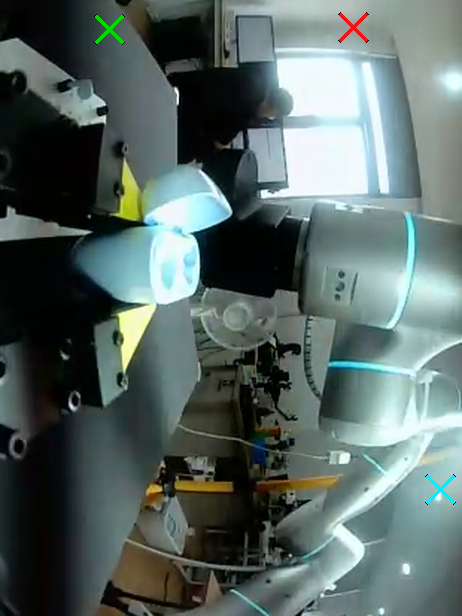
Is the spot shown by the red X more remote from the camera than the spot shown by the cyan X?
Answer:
no
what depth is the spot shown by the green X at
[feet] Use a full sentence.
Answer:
Along the camera's viewing axis, the spot shown by the green X is 0.9 feet out.
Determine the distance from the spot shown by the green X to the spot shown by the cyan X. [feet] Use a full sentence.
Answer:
The distance of the spot shown by the green X from the spot shown by the cyan X is about 12.8 feet.
